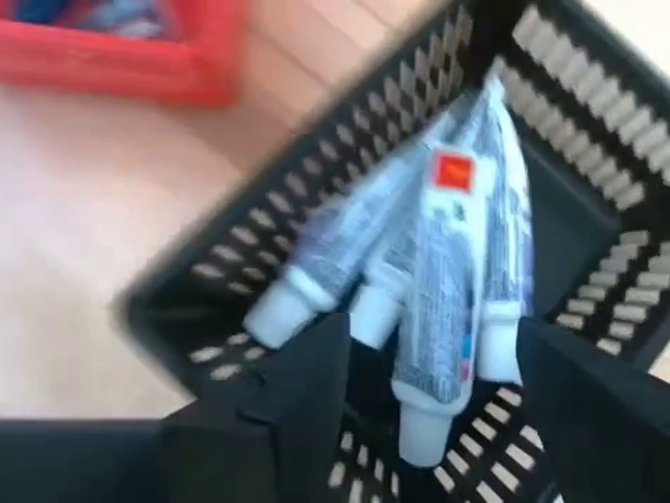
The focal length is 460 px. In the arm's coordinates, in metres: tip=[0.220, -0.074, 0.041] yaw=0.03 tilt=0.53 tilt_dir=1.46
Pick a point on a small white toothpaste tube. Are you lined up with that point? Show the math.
Small white toothpaste tube: at (433, 379)
Going straight down, the gripper lands at: (426, 331)
Offset right in the image ≈ 0.003 m
Offset up in the image ≈ -0.015 m
Image right, in the arm's axes = (cos(yaw), sin(yaw)) = (cos(0.03), sin(0.03)) = (1.000, 0.030)
Image up, in the arm's axes = (-sin(yaw), cos(yaw)) = (-0.030, 1.000)
Move = offset right × image right + offset up × image up = 0.003 × (1.000, 0.030) + (-0.015) × (-0.030, 1.000) = (0.003, -0.015) m
Target = tip + move = (0.220, -0.074) + (0.003, -0.015) = (0.223, -0.089) m
Length of the move = √(0.003² + (-0.015)²) = 0.015 m
Lined up (within 0.02 m)? 0.015 < 0.02, so yes
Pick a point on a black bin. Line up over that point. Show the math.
Black bin: at (649, 193)
Going straight down, the gripper lands at: (426, 331)
Offset right in the image ≈ 0.086 m
Offset up in the image ≈ 0.050 m
Image right, in the arm's axes = (cos(yaw), sin(yaw)) = (cos(0.03), sin(0.03)) = (1.000, 0.030)
Image up, in the arm's axes = (-sin(yaw), cos(yaw)) = (-0.030, 1.000)
Move = offset right × image right + offset up × image up = 0.086 × (1.000, 0.030) + 0.050 × (-0.030, 1.000) = (0.084, 0.053) m
Target = tip + move = (0.220, -0.074) + (0.084, 0.053) = (0.304, -0.021) m
Length of the move = √(0.084² + 0.053²) = 0.099 m
Already lined up (within 0.02 m)? 0.099 ≥ 0.02, so no
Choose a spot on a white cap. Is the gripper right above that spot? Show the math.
White cap: at (423, 425)
Going straight down, the gripper lands at: (426, 331)
Offset right in the image ≈ 0.000 m
Offset up in the image ≈ -0.029 m
Image right, in the arm's axes = (cos(yaw), sin(yaw)) = (cos(0.03), sin(0.03)) = (1.000, 0.030)
Image up, in the arm's axes = (-sin(yaw), cos(yaw)) = (-0.030, 1.000)
Move = offset right × image right + offset up × image up = 0.000 × (1.000, 0.030) + (-0.029) × (-0.030, 1.000) = (0.001, -0.029) m
Target = tip + move = (0.220, -0.074) + (0.001, -0.029) = (0.221, -0.103) m
Length of the move = √(0.001² + (-0.029)²) = 0.029 m
Lined up (within 0.02 m)? 0.029 ≥ 0.02, so no
